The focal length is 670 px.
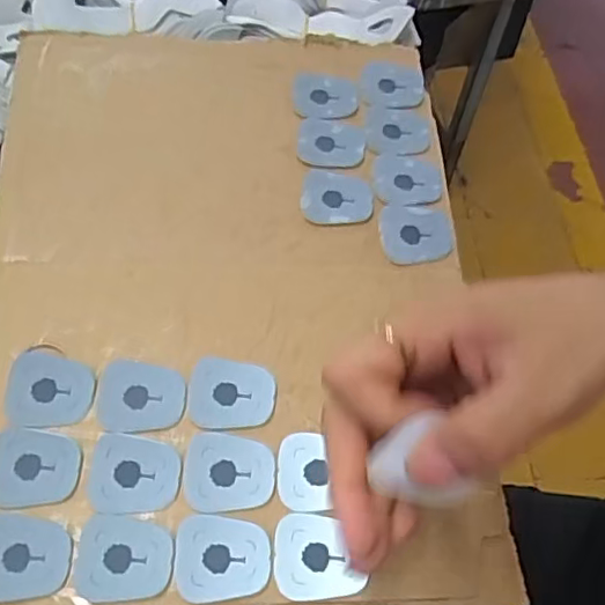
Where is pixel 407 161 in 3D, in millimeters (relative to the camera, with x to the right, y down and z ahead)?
(59, -79, 389)

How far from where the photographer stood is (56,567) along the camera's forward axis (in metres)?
0.26

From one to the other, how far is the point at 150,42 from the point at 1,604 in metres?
0.32

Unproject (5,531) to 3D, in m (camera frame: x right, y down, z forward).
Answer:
(-0.123, 0.095, 0.262)

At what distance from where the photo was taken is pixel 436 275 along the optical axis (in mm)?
353

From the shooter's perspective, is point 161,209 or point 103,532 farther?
point 161,209

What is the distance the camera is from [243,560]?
26.5 cm

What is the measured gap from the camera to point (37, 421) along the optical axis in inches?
11.20

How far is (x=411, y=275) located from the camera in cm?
35.1

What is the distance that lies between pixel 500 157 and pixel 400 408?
1451 mm

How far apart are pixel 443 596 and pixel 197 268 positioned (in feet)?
0.62

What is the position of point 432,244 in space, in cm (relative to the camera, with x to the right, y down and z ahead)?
(6.8, -3.0, 36.2)

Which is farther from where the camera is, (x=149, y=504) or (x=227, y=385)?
(x=227, y=385)

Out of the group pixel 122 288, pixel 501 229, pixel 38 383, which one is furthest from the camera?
pixel 501 229

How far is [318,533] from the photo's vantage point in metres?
0.27

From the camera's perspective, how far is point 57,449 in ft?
0.91

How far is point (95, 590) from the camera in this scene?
0.25 meters

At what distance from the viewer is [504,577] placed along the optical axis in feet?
0.91

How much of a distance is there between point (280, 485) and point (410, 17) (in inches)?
13.42

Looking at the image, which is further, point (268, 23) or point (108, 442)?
point (268, 23)

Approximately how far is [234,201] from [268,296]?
0.204ft

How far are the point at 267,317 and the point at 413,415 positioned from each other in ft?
0.42

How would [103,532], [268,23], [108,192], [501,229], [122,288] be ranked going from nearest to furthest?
[103,532] < [122,288] < [108,192] < [268,23] < [501,229]
